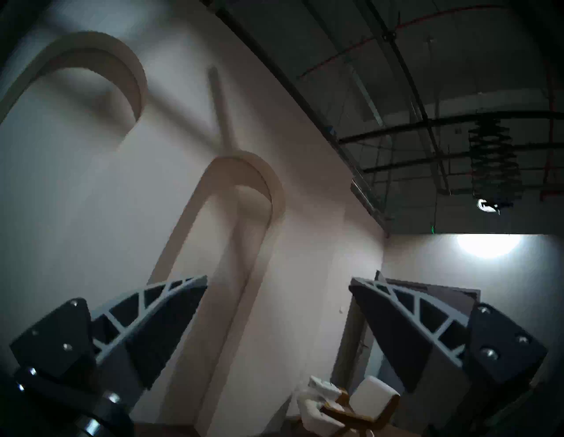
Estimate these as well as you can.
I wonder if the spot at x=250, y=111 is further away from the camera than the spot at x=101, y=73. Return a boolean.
true
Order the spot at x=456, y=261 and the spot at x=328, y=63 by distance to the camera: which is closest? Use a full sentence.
For the spot at x=456, y=261 versus the spot at x=328, y=63, closer to the camera is the spot at x=328, y=63.
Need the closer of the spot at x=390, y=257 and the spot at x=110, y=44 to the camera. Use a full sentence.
In this photo, of the spot at x=390, y=257 and the spot at x=110, y=44, the one closer to the camera is the spot at x=110, y=44.
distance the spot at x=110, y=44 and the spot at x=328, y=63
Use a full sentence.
The spot at x=110, y=44 and the spot at x=328, y=63 sit about 1.61 m from each other.
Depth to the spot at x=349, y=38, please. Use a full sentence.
The camera's distance to the spot at x=349, y=38 comes out to 1.40 m.
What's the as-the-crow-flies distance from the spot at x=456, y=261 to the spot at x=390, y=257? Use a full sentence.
Between the spot at x=456, y=261 and the spot at x=390, y=257, the distance is 1.07 m.
